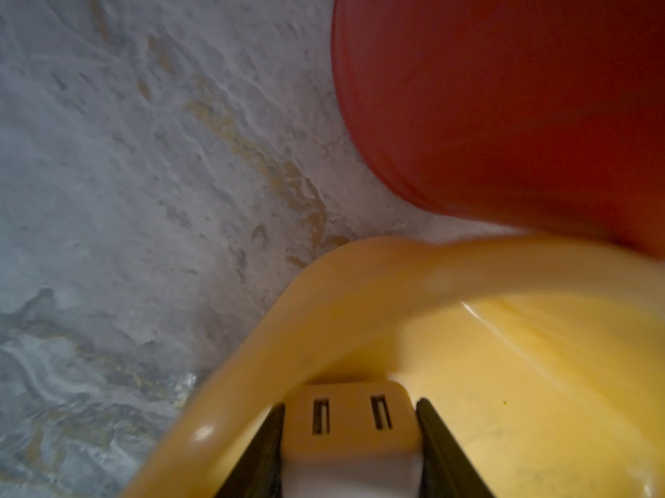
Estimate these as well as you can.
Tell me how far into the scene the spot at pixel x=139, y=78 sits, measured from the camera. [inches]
The spot at pixel x=139, y=78 is at a depth of 3.3 in.

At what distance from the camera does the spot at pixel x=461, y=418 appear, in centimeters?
The distance from the camera to the spot at pixel x=461, y=418 is 10.7 cm.

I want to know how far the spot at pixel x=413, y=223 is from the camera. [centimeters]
The distance between the lens and the spot at pixel x=413, y=223 is 9.8 cm.

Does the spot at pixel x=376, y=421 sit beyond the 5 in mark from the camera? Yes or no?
No

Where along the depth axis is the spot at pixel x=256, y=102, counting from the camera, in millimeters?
The distance between the lens and the spot at pixel x=256, y=102 is 88 mm.

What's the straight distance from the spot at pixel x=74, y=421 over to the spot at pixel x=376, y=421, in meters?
The distance of the spot at pixel x=74, y=421 from the spot at pixel x=376, y=421 is about 0.107 m.

